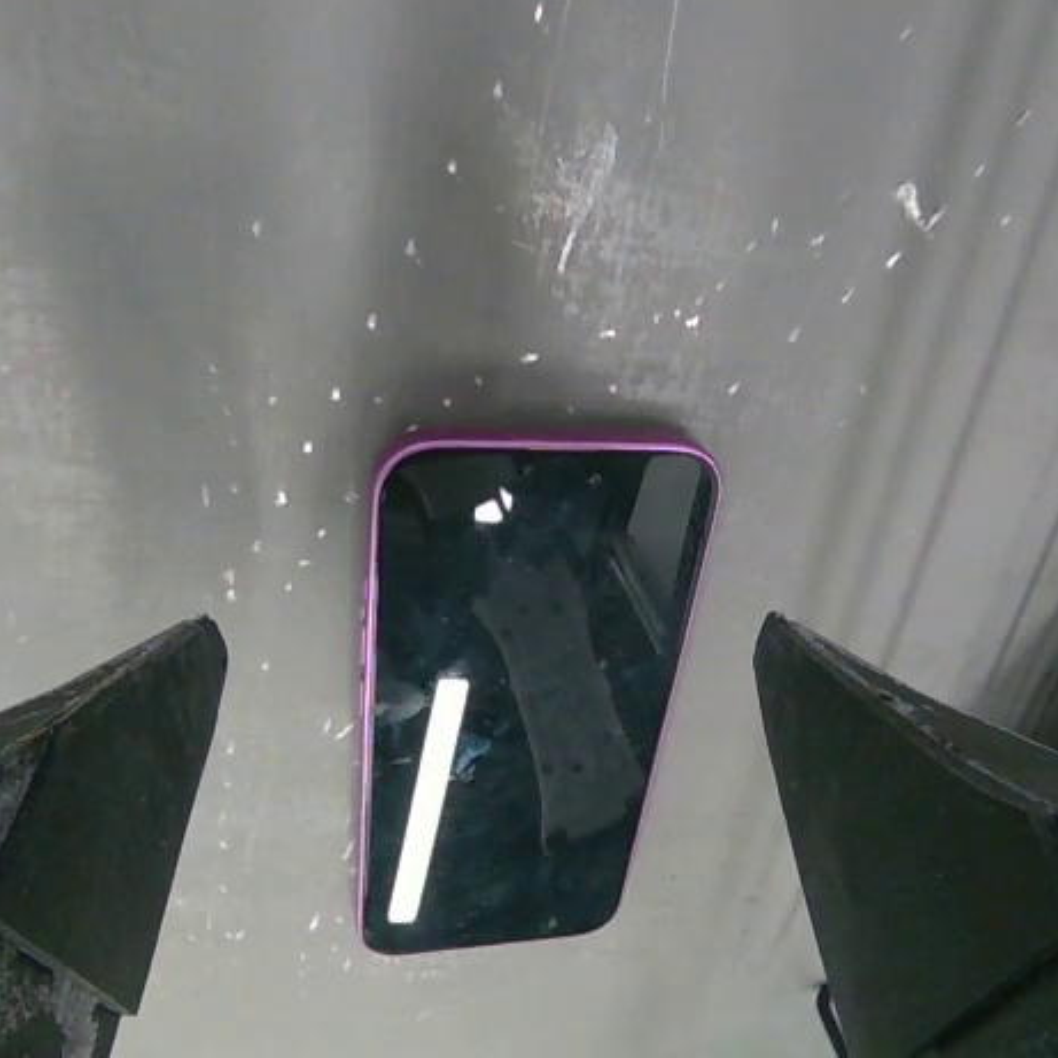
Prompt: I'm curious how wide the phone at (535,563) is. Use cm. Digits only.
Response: 7

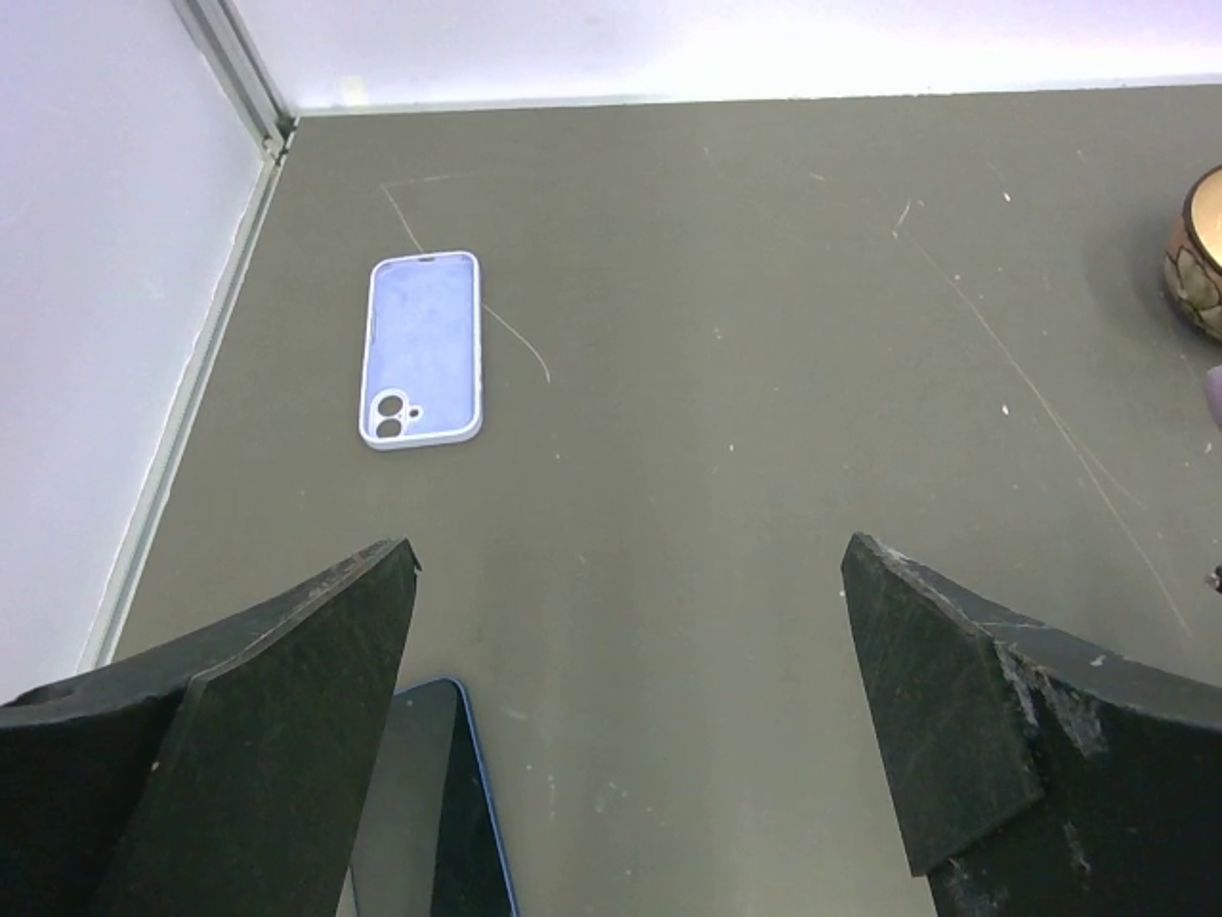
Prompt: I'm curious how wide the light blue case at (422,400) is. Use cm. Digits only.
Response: 8

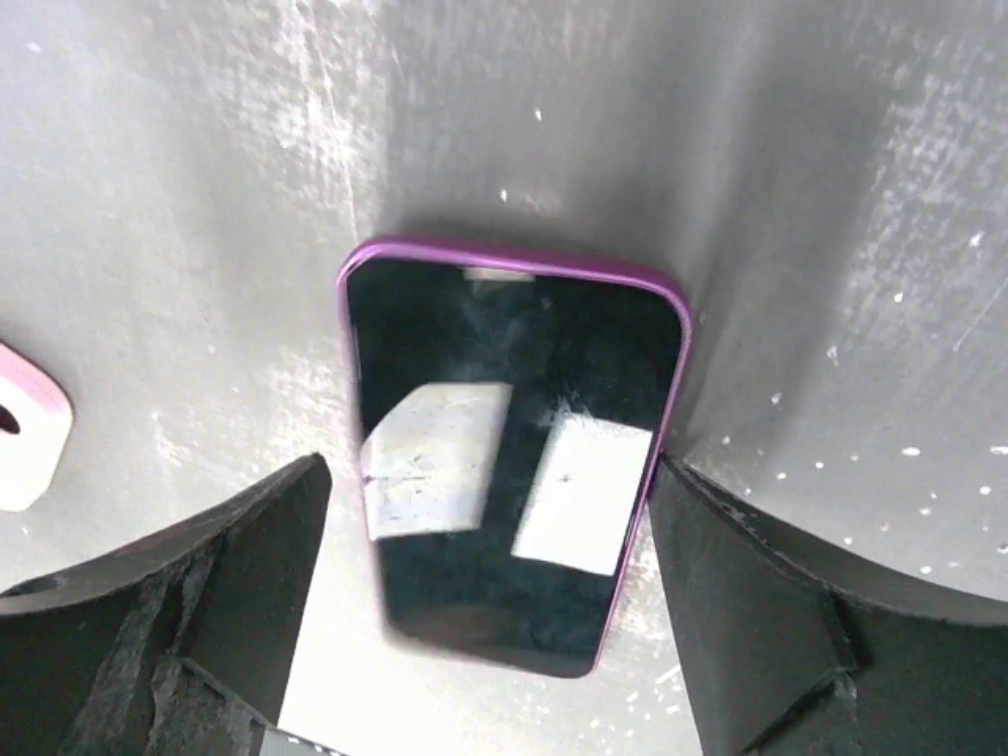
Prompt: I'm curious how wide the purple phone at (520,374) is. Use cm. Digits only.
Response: 7

